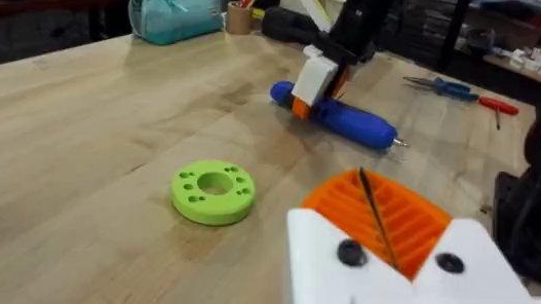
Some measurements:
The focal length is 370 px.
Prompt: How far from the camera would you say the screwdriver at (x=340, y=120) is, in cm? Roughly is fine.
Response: Close to 55 centimetres.

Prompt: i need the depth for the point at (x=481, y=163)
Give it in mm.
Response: 580 millimetres, roughly.

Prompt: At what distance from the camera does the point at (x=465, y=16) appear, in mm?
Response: About 1617 millimetres from the camera.

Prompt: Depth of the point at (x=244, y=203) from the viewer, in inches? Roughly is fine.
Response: Looks like 15 inches.

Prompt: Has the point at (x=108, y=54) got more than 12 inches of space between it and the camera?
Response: Yes.

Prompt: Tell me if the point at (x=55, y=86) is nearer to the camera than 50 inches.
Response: Yes.

